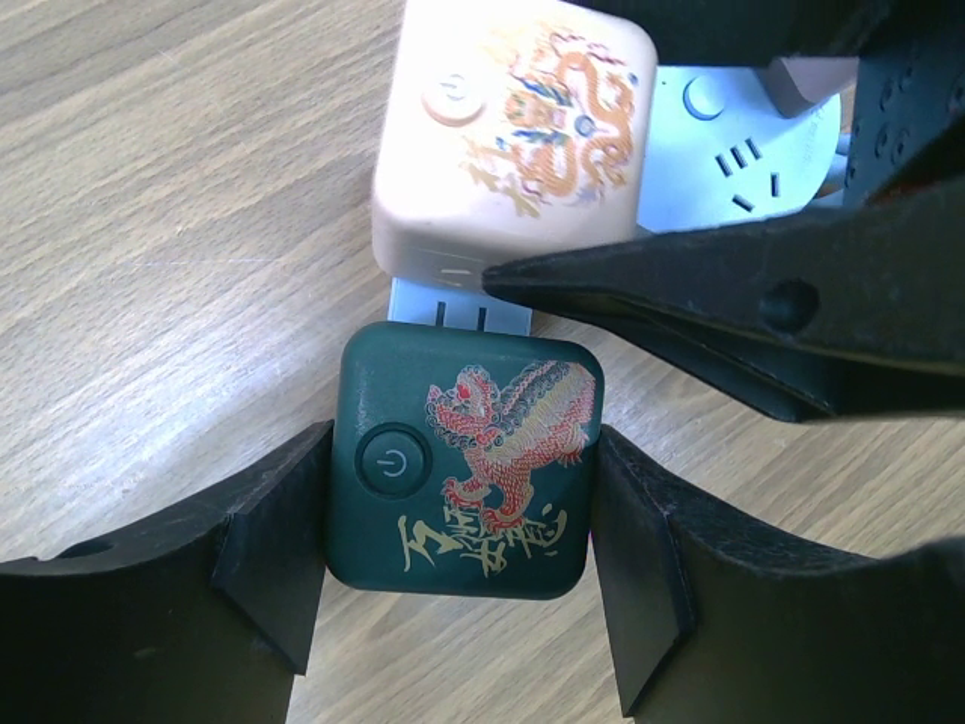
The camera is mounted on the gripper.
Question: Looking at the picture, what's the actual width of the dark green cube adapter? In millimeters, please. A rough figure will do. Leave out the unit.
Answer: 53

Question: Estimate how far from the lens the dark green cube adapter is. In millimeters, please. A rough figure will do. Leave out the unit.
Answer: 120

